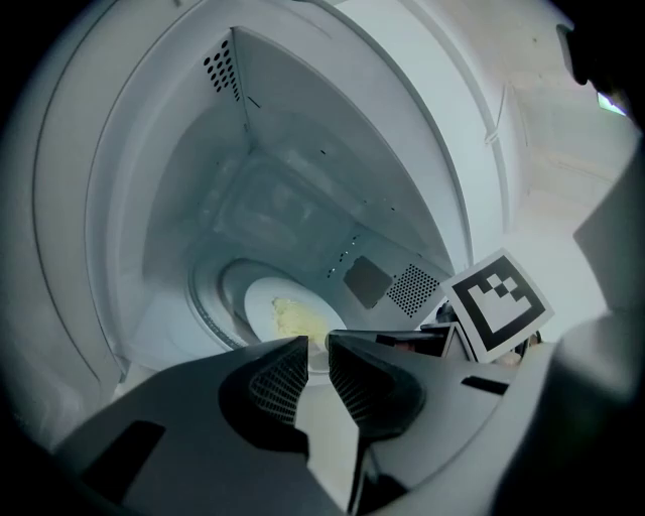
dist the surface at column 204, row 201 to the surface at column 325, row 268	11.9 inches.
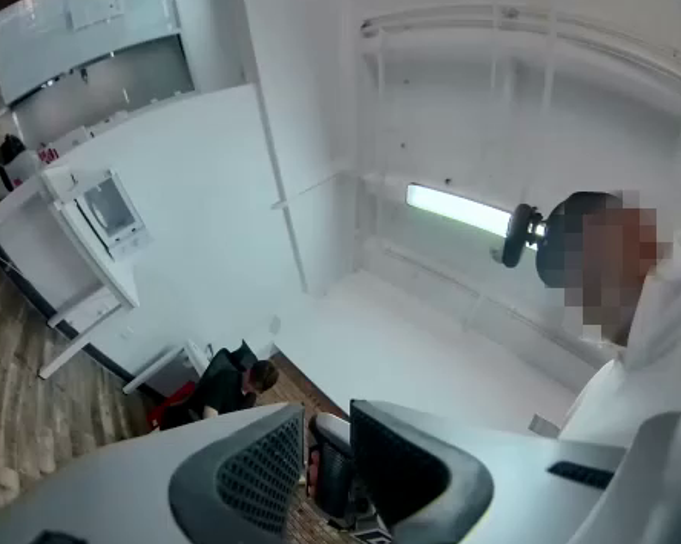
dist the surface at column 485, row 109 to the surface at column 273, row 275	99.5 inches.
